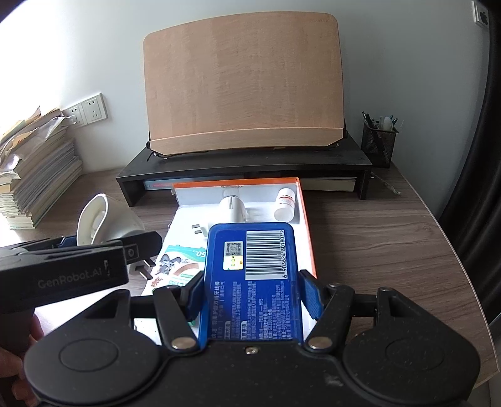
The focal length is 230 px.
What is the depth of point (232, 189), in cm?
41.0
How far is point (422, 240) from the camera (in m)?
0.315
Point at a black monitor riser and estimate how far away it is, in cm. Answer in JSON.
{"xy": [244, 170], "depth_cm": 38.9}
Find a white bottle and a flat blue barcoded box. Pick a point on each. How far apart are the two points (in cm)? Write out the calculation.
White bottle: pixel (285, 205), depth ≈ 36.0 cm
Flat blue barcoded box: pixel (250, 281), depth ≈ 12.0 cm
Gap in the image plane ≈ 7.5 cm
Depth gap = 36.0 - 12.0 = 24.0 cm
Total distance = √(gap in the image plane² + depth gap²) = √(7.5² + 24.0²) = 25.1 cm
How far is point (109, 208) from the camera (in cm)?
15.7
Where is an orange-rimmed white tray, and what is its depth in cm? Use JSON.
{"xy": [305, 225], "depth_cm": 30.6}
